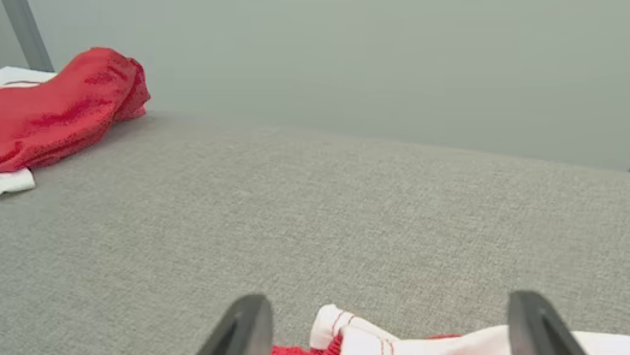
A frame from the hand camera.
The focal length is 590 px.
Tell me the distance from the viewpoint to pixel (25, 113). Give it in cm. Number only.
47.5
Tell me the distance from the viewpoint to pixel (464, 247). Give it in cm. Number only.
29.4
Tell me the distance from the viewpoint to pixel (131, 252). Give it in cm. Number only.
33.0
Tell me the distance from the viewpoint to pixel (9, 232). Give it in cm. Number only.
37.0
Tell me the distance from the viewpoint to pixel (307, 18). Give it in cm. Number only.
72.3
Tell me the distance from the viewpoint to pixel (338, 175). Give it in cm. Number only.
37.4
